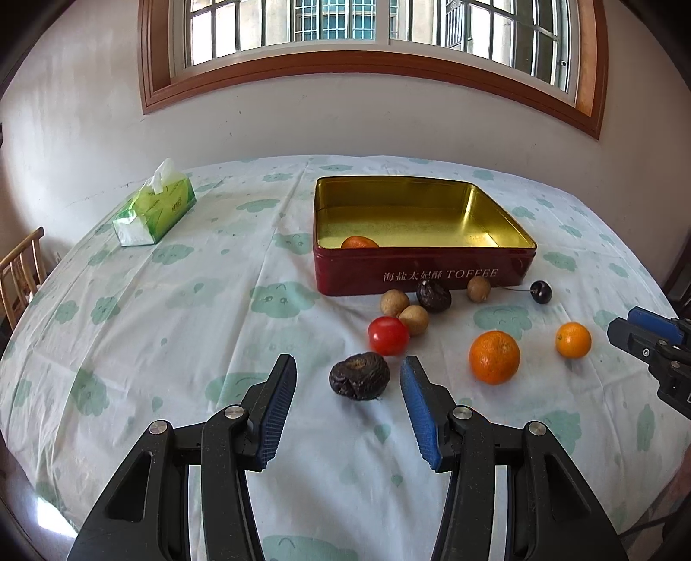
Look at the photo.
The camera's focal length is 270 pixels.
Query: Which has more distance from the camera: point x=228, y=309 or point x=382, y=244? Answer in a sentence.
Result: That would be point x=382, y=244.
Query: Which has more distance from the camera: point x=374, y=233 or point x=518, y=297? Answer in a sentence.
Result: That would be point x=374, y=233.
Query: Which has more distance from the camera: point x=147, y=171 or point x=441, y=219? Answer in a sentence.
Result: That would be point x=147, y=171.
Query: Tell me the distance from the viewpoint to point x=239, y=397. Tell me briefly.
Result: Depth: 169 millimeters.
Query: Distance between point x=374, y=233 and point x=441, y=219 please
Tell me briefly.
Result: ~111 millimeters
Query: Distance between point x=518, y=297 and point x=239, y=397 please
Answer in a sentence.
Result: My estimate is 281 millimeters.
Query: What is the direct line distance between point x=382, y=244 and point x=147, y=171? Answer in a sentence.
Result: The distance is about 929 millimeters.
